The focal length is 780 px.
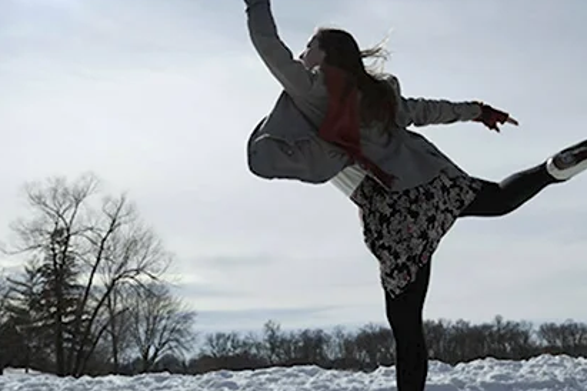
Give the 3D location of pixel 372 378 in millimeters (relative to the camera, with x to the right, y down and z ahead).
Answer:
(1043, 2381, 9988)

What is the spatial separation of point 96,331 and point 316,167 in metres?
27.2

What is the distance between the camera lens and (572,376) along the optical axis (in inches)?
369

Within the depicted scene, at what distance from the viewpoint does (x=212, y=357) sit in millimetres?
27602

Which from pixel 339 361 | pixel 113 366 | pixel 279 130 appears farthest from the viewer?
pixel 113 366

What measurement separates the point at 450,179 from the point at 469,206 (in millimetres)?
120

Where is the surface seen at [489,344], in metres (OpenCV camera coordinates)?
(6.97, 5.30, 26.71)

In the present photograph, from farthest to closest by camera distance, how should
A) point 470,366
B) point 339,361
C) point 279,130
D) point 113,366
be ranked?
point 113,366 > point 339,361 > point 470,366 > point 279,130

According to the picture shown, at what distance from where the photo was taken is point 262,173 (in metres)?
2.60

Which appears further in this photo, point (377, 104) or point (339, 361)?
point (339, 361)

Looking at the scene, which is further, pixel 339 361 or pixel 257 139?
pixel 339 361

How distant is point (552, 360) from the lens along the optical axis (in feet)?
37.0

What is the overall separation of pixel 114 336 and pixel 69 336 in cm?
151

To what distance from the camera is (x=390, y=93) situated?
2.78m

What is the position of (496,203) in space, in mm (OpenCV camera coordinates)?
(740, 28, 2746)

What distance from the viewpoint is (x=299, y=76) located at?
106 inches

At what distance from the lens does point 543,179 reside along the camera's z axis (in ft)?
8.68

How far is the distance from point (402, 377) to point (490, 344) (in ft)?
83.5

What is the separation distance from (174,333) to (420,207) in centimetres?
3402

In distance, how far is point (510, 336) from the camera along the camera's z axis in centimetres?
2855

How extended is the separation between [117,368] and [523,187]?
83.7 feet

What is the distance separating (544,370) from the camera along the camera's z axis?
32.4 ft

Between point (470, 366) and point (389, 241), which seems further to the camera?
point (470, 366)
